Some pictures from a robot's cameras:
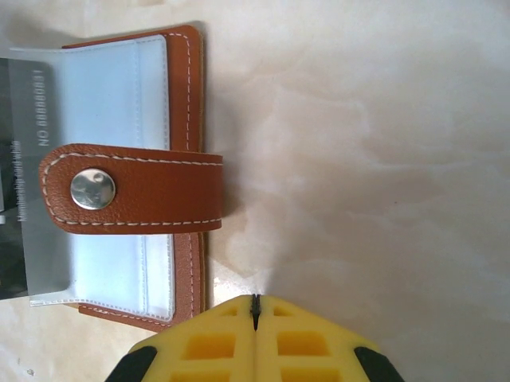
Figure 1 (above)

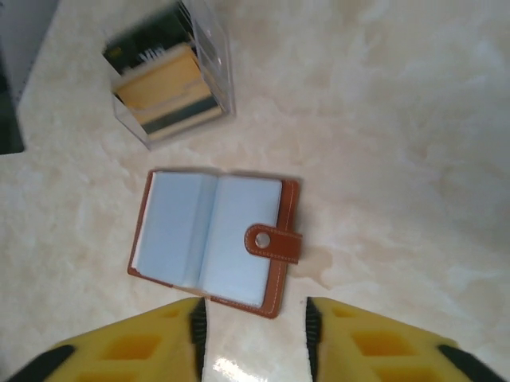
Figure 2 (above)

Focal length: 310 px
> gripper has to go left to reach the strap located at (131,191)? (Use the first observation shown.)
yes
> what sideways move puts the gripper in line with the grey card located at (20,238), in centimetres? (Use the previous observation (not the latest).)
left 8.8
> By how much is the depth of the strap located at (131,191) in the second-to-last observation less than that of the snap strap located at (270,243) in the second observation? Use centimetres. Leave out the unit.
13.1
